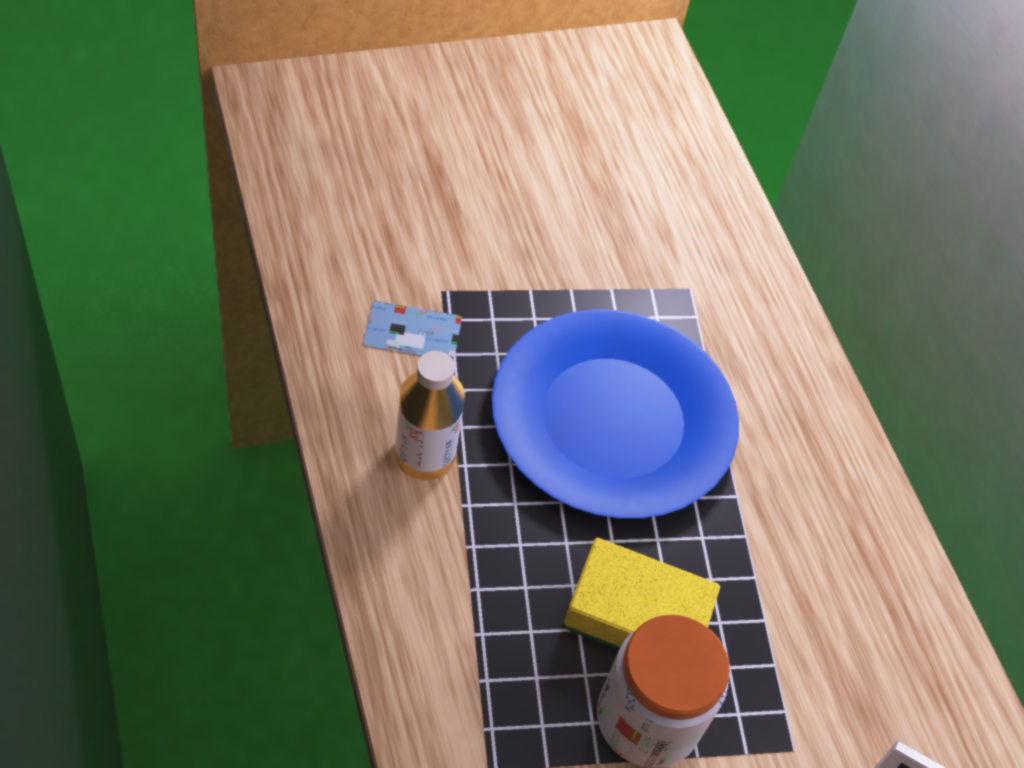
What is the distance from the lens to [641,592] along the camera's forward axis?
3.759 feet

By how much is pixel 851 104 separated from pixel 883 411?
15.63 inches

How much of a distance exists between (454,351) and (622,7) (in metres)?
0.516

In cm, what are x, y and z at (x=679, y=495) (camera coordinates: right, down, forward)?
(14.8, 9.9, 123.2)

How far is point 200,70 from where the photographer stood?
4.886 feet

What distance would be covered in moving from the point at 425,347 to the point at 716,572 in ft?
1.116

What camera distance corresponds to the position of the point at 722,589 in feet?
3.938

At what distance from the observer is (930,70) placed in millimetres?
1589

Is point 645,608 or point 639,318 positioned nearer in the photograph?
point 645,608

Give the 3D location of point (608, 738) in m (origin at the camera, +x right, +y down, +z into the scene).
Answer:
(0.076, 0.279, 1.097)

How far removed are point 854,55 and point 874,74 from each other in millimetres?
51

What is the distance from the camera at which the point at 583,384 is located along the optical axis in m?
1.302

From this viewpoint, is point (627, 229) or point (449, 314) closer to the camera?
point (449, 314)

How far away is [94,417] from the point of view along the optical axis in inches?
83.21

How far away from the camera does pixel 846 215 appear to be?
182.5 cm

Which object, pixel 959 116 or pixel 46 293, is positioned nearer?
pixel 959 116

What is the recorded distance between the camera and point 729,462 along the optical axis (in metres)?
1.255

